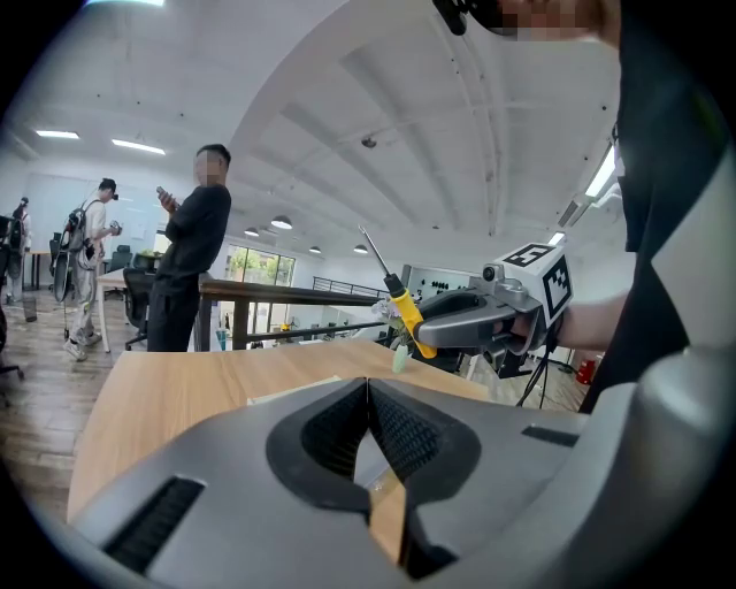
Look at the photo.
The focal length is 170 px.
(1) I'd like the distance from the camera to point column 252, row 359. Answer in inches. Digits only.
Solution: 21.9
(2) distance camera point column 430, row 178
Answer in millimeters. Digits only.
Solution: 3023
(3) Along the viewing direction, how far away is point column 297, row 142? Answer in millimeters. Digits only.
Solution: 2584
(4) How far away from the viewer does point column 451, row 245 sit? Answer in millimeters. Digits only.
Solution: 5213
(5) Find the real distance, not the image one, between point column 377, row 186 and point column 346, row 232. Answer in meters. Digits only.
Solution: 2.951
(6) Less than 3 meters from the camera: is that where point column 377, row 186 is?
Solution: no
